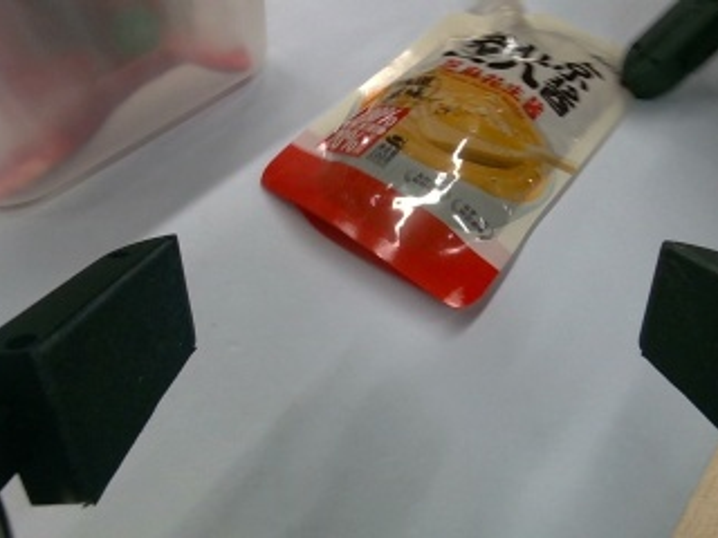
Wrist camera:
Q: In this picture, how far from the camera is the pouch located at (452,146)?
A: Approx. 170 mm.
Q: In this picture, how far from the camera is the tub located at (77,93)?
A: Approx. 162 mm.
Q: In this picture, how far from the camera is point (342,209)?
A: Approx. 162 mm.
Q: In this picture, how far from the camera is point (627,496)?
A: Approx. 126 mm.
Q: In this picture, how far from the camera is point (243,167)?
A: Approx. 190 mm.
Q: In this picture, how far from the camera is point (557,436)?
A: Approx. 135 mm.
